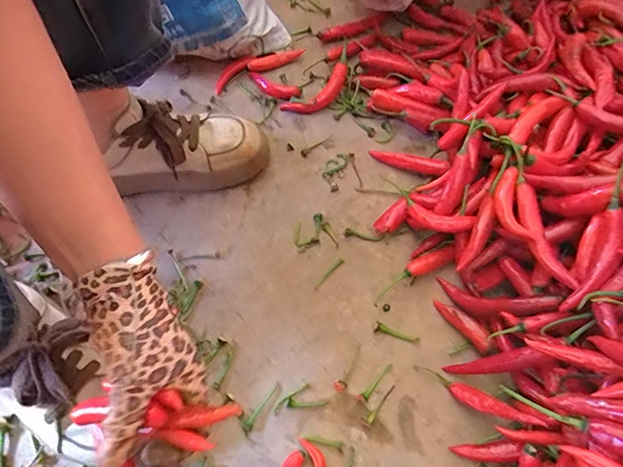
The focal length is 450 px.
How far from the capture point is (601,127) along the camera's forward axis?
0.481 metres

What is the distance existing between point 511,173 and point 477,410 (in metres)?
0.235

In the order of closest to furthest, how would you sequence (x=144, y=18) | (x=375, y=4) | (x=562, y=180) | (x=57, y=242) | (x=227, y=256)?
1. (x=57, y=242)
2. (x=144, y=18)
3. (x=562, y=180)
4. (x=227, y=256)
5. (x=375, y=4)

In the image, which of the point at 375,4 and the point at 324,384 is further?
the point at 375,4

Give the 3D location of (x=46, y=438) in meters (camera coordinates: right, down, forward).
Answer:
(-0.242, 0.188, 0.412)

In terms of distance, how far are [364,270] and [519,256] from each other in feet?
0.531

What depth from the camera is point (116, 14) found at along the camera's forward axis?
1.209 ft

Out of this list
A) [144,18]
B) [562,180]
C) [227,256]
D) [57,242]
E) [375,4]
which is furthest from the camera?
[375,4]

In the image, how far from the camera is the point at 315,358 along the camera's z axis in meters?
0.466

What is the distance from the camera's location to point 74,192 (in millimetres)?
305

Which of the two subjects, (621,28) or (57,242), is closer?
(57,242)

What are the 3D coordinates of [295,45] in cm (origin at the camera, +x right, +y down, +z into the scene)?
(-2.3, -27.5, 66.0)

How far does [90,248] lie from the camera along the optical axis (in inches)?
12.15

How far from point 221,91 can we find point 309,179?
19.7 cm

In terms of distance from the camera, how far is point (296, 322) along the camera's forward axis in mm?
485

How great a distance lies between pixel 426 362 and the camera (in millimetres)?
454

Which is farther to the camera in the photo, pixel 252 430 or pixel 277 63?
pixel 277 63

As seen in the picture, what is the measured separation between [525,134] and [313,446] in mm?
381

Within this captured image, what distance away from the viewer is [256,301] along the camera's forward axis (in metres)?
0.501

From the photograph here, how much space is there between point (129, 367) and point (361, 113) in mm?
438

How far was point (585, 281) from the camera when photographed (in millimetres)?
391

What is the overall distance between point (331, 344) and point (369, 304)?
0.060m

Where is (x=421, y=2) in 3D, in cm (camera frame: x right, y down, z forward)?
(17.1, -36.0, 70.1)
